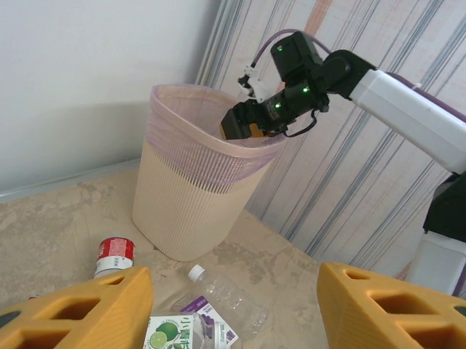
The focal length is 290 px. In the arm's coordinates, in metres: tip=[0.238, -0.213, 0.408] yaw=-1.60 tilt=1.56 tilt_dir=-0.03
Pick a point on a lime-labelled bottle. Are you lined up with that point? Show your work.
Lime-labelled bottle: pixel (171, 335)
Spot straight below the gripper: below the picture
Gap right in the picture ~ 0.028 m
Gap up in the picture ~ 0.185 m
Picture right, in the arm's axes = (cos(yaw), sin(yaw)) = (cos(-1.60), sin(-1.60)) = (-0.029, -1.000)
Picture up, in the arm's axes = (-sin(yaw), cos(yaw)) = (1.000, -0.029)
Move = gap right * picture right + gap up * picture up = 0.028 * (-0.029, -1.000) + 0.185 * (1.000, -0.029) = (0.184, -0.033) m
New position = tip + move = (0.238, -0.213) + (0.184, -0.033) = (0.422, -0.246) m
Distance to move = sqrt(0.184**2 + (-0.033)**2) = 0.187 m
Lined up (within 0.02 m)? 0.187 >= 0.02, so no
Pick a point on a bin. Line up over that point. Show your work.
Bin: pixel (197, 175)
Spot straight below the gripper: below the picture
Gap right in the picture ~ -0.004 m
Gap up in the picture ~ 0.364 m
Picture right, in the arm's axes = (cos(yaw), sin(yaw)) = (cos(-1.60), sin(-1.60)) = (-0.029, -1.000)
Picture up, in the arm's axes = (-sin(yaw), cos(yaw)) = (1.000, -0.029)
Move = gap right * picture right + gap up * picture up = -0.004 * (-0.029, -1.000) + 0.364 * (1.000, -0.029) = (0.364, -0.007) m
New position = tip + move = (0.238, -0.213) + (0.364, -0.007) = (0.602, -0.220) m
Distance to move = sqrt(0.364**2 + (-0.007)**2) = 0.364 m
Lined up to begin with (within 0.02 m)? 0.364 >= 0.02, so no
